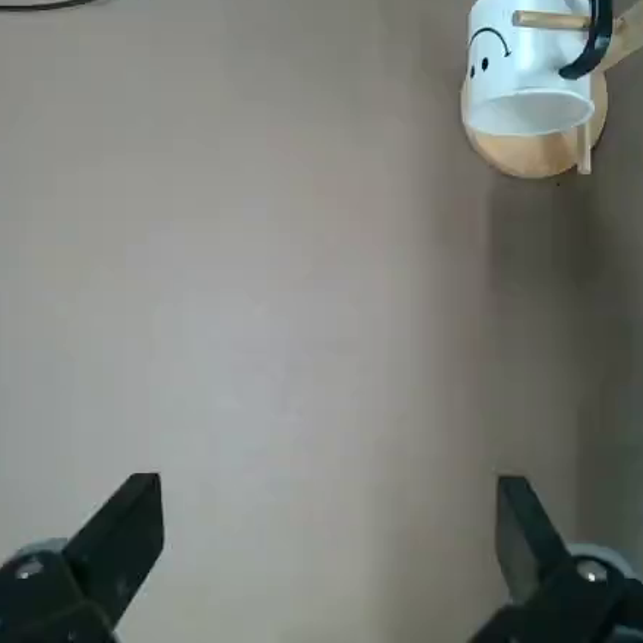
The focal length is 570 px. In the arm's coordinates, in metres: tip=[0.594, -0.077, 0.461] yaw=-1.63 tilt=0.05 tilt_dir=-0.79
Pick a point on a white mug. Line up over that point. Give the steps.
White mug: at (528, 78)
Spot straight below the gripper: (348, 309)
Gap right in the picture: about 0.125 m
Gap up in the picture: about 0.178 m
Picture right, in the arm's axes = (cos(yaw), sin(yaw)) = (cos(-1.63), sin(-1.63)) = (-0.059, -0.998)
Picture up, in the arm's axes = (-sin(yaw), cos(yaw)) = (0.998, -0.059)
Move = gap right * picture right + gap up * picture up = 0.125 * (-0.059, -0.998) + 0.178 * (0.998, -0.059) = (0.170, -0.135) m
Goal = tip + move = (0.594, -0.077) + (0.170, -0.135) = (0.764, -0.212) m
Distance to move = sqrt(0.170^2 + (-0.135)^2) = 0.217 m
Lined up before moving (within 0.02 m)? 0.217 >= 0.02, so no
